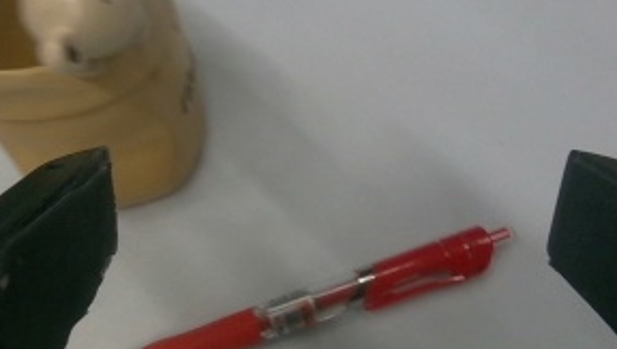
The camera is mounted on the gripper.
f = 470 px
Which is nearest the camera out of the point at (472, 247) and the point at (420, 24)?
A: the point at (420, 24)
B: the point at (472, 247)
B

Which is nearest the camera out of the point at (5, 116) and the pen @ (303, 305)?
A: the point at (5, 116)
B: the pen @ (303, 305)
A

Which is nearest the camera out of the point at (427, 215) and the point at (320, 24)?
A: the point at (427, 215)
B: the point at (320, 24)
A

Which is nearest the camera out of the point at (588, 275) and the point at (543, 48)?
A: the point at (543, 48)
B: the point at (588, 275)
B

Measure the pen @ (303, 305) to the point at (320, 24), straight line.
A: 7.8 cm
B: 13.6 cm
B

